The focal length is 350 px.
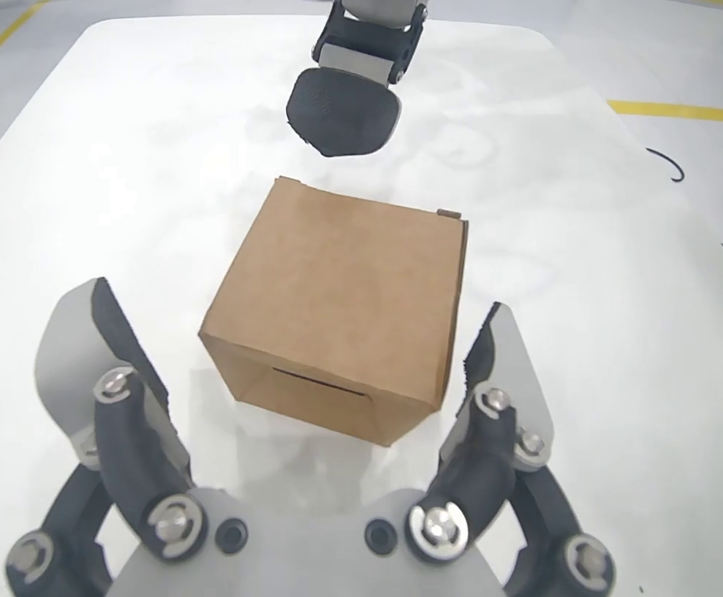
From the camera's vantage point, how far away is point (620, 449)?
7.49 inches

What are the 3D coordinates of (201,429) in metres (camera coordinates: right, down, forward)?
(-0.078, 0.065, 0.163)

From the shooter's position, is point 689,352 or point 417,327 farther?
point 689,352

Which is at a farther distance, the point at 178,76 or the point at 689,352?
the point at 178,76

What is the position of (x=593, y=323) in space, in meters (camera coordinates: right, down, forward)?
(0.142, 0.015, 0.230)

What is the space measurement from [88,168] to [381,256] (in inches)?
10.52

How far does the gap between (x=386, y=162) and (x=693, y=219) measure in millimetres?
250

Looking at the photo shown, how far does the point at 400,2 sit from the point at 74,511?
0.222 m

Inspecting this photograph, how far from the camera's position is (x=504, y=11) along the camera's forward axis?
2013mm

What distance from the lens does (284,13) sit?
5.938 ft

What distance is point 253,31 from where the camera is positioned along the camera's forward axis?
391 mm

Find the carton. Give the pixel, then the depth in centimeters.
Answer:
(339, 293), 12.2 centimeters

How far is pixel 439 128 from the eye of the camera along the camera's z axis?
1.061ft

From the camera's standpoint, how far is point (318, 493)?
0.519 feet

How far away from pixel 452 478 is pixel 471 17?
8.233 ft

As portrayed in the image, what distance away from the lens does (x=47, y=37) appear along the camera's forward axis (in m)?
1.570

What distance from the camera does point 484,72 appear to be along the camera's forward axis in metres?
0.390

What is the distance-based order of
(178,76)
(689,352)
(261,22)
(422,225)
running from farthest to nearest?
(261,22) > (178,76) > (689,352) > (422,225)
